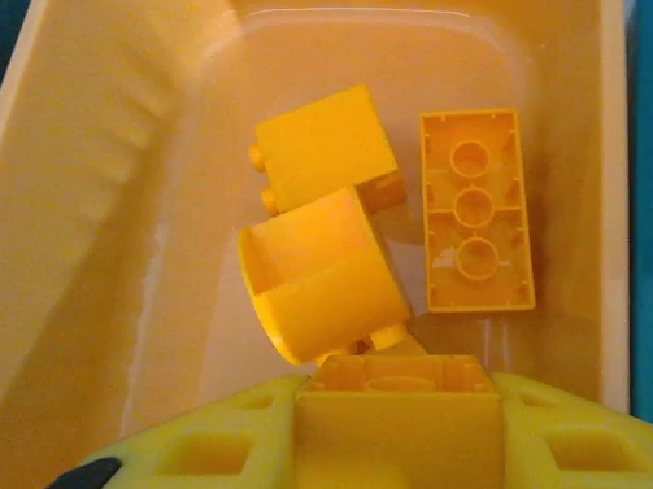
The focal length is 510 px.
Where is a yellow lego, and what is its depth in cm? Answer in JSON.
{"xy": [478, 250], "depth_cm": 15.5}
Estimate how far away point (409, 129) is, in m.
0.187
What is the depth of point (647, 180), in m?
0.111
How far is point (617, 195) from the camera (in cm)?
11.2
